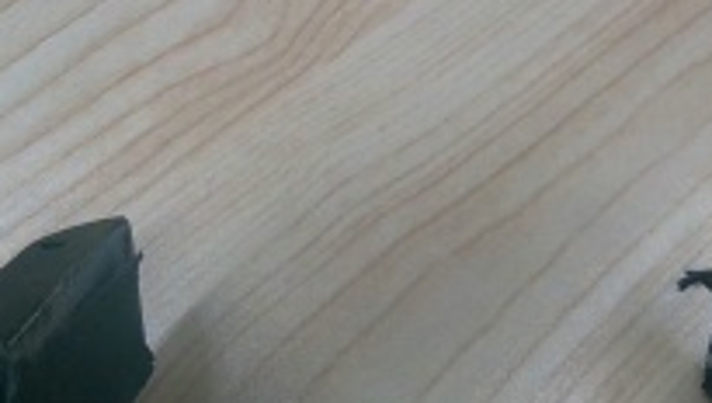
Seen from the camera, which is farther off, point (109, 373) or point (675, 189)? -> Probably point (675, 189).
